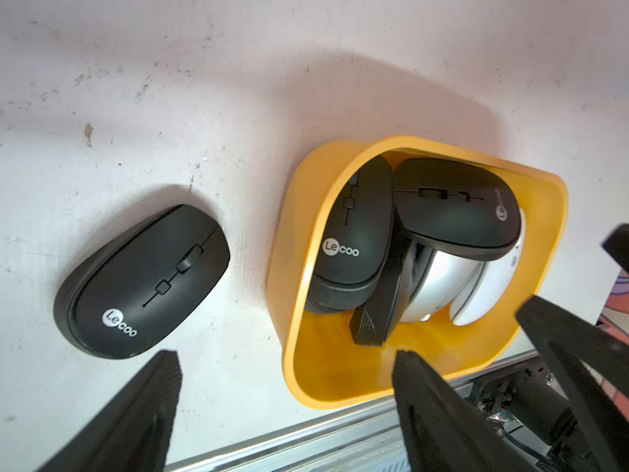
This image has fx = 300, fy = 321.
TCP lateral offset to the black mouse located at [132, 291]: left by 0.08 metres
the storage box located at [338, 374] vs the white mouse located at [469, 306] nearest fingers: the storage box
the black mouse located at [132, 291] depth value: 0.16 metres
